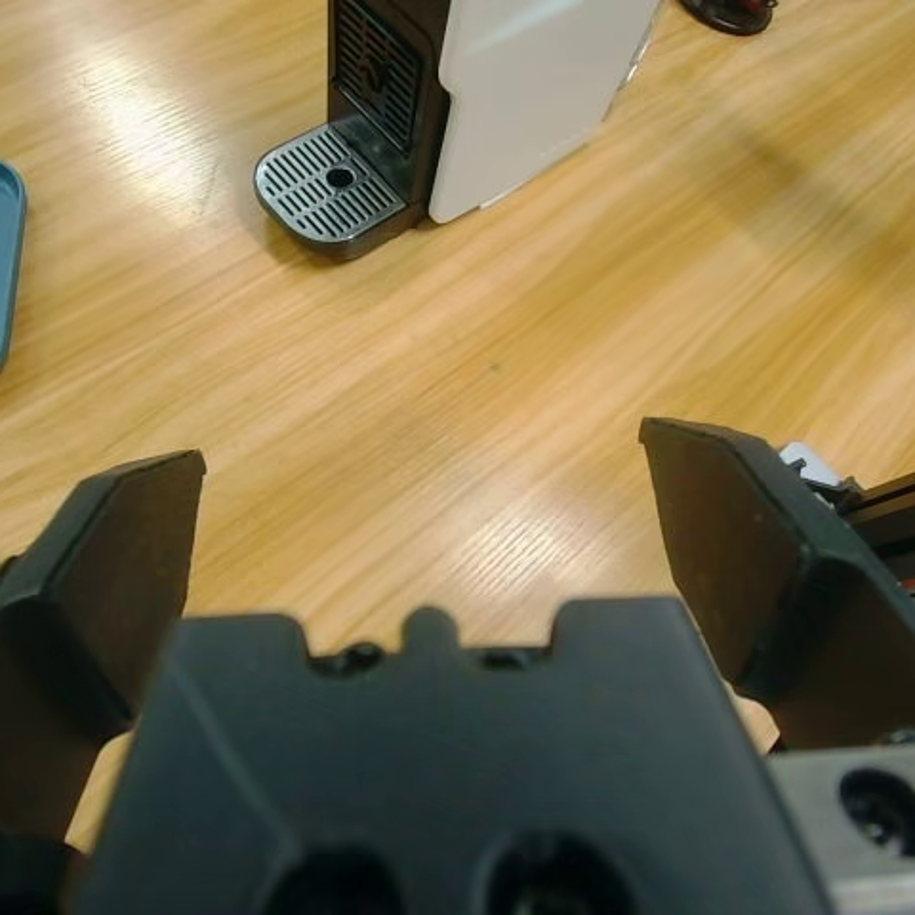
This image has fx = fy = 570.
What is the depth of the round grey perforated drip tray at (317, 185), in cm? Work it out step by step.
Real size: about 8.2 cm
Edge pixels: (279, 147), (364, 232)
Size in pixels = sqrt((364 - 279)^2 + (232 - 147)^2) = 120 px
Depth = focal length * real size / size in pixels = 570 * 8.2 / 120 = 39.0 cm
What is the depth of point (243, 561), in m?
0.31
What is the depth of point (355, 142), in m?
0.37
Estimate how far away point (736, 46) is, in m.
0.53
